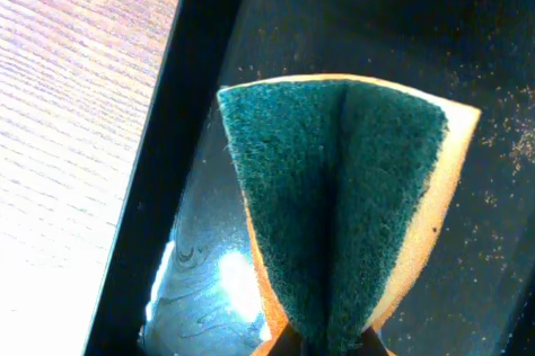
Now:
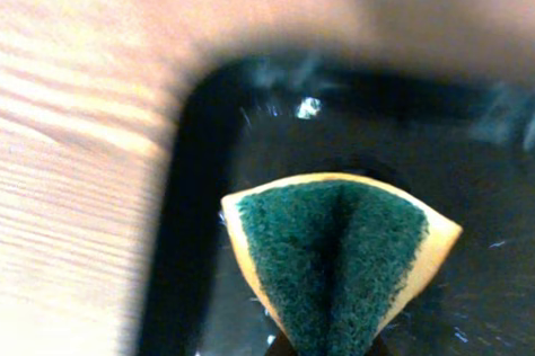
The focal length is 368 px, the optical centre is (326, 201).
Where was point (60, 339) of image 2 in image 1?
[74, 53]
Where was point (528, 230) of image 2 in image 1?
[528, 17]
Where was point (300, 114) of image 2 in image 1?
out of view
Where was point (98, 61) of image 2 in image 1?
out of view
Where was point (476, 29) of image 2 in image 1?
out of view
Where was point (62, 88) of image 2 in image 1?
out of view
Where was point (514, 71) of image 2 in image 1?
out of view
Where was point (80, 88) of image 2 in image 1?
out of view
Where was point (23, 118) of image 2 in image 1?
out of view
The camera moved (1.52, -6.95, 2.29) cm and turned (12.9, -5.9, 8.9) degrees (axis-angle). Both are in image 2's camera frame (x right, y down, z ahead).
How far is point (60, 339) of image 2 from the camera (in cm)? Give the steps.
In image 1: (74, 53)
Lens distortion: small
Corrected for the turn = (74, 53) rotated by (-12.9, 5.9, -8.9) degrees = (125, 181)
Disparity in y = 181 − 339 = -158 px
Pixels from centre = 181 − 201 = -20 px
Depth = (focal length × move down − pixels from centre × move ahead) ÷ disparity = (368 × (-6.95) − (-20) × 2.29) ÷ (-158) = (-2557.6 − (-45.8)) ÷ (-158) = -2511.8 ÷ (-158) = 15.9 cm
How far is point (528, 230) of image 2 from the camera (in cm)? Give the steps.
In image 1: (528, 17)
Lens distortion: small
Corrected for the turn = (528, 17) rotated by (-12.9, 5.9, -8.9) degrees = (534, 74)
Disparity in y = 74 − 230 = -156 px
Pixels from centre = 74 − 201 = -127 px
Depth = (focal length × move down − pixels from centre × move ahead) ÷ disparity = (368 × (-6.95) − (-127) × 2.29) ÷ (-156) = (-2557.6 − (-290.83)) ÷ (-156) = -2266.77 ÷ (-156) = 14.5 cm
